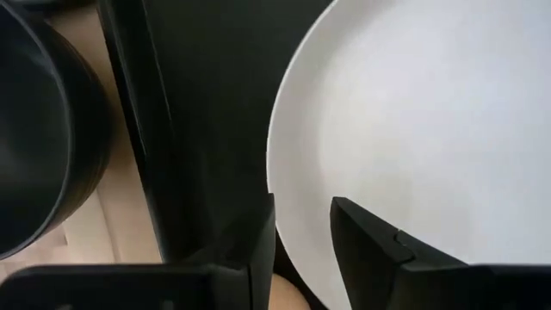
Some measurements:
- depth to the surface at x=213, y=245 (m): 0.066
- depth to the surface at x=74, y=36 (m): 0.201
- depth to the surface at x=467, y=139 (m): 0.188
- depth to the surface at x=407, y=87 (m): 0.186
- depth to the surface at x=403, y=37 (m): 0.182
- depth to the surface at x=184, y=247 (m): 0.209
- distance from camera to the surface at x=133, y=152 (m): 0.193
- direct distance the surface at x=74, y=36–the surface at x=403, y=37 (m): 0.231
